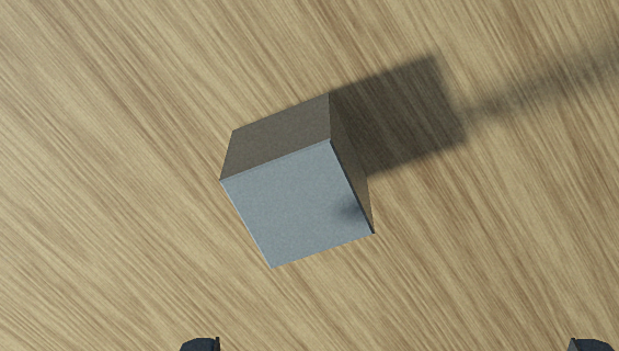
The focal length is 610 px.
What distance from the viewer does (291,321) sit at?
0.213 meters

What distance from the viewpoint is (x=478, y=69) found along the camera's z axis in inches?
6.57

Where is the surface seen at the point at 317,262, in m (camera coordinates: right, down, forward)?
(0.002, 0.029, 0.200)

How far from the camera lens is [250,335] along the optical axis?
0.216 metres

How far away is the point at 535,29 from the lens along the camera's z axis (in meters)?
0.161

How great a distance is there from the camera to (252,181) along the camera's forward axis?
0.150 m

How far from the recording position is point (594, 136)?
0.580 feet

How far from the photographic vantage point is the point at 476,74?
0.549ft

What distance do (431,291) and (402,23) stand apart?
0.092 meters

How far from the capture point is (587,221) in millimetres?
191

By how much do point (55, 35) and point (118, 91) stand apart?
0.072 feet

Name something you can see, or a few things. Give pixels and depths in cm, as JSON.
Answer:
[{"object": "cube", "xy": [297, 182], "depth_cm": 15.0}]

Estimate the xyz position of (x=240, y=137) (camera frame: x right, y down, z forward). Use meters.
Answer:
(-0.019, -0.011, 0.168)
